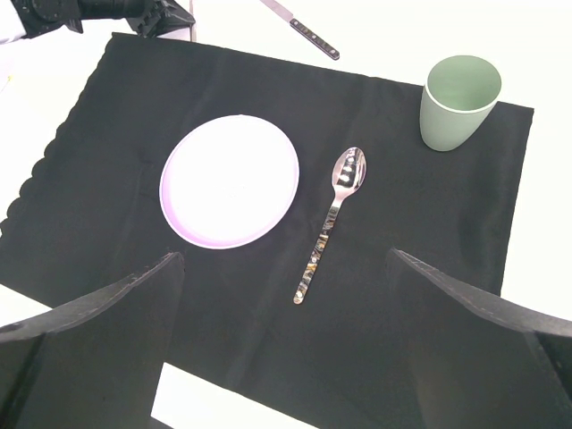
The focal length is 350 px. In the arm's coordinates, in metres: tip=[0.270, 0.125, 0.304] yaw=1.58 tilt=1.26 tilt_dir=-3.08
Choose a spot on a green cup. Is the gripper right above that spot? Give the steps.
Green cup: at (461, 91)
Going straight down, the gripper lands at: (330, 319)
Error right in the picture ≈ 0.173 m
Error up in the picture ≈ 0.252 m
Picture right, in the arm's axes = (cos(yaw), sin(yaw)) = (cos(1.58), sin(1.58)) = (-0.009, 1.000)
Picture up, in the arm's axes = (-sin(yaw), cos(yaw)) = (-1.000, -0.009)
Move = error right × picture right + error up × picture up = 0.173 × (-0.009, 1.000) + 0.252 × (-1.000, -0.009) = (-0.254, 0.171) m
Target = tip + move = (0.270, 0.125) + (-0.254, 0.171) = (0.016, 0.296) m
Distance to move = √((-0.254)² + 0.171²) = 0.306 m
Lined up (within 0.02 m)? 0.306 ≥ 0.02, so no
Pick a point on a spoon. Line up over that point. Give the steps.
Spoon: at (349, 174)
Going straight down, the gripper lands at: (330, 319)
Error right in the picture ≈ 0.034 m
Error up in the picture ≈ 0.176 m
Picture right, in the arm's axes = (cos(yaw), sin(yaw)) = (cos(1.58), sin(1.58)) = (-0.009, 1.000)
Picture up, in the arm's axes = (-sin(yaw), cos(yaw)) = (-1.000, -0.009)
Move = error right × picture right + error up × picture up = 0.034 × (-0.009, 1.000) + 0.176 × (-1.000, -0.009) = (-0.176, 0.032) m
Target = tip + move = (0.270, 0.125) + (-0.176, 0.032) = (0.094, 0.157) m
Distance to move = √((-0.176)² + 0.032²) = 0.179 m
Lined up already (within 0.02 m)? 0.179 ≥ 0.02, so no
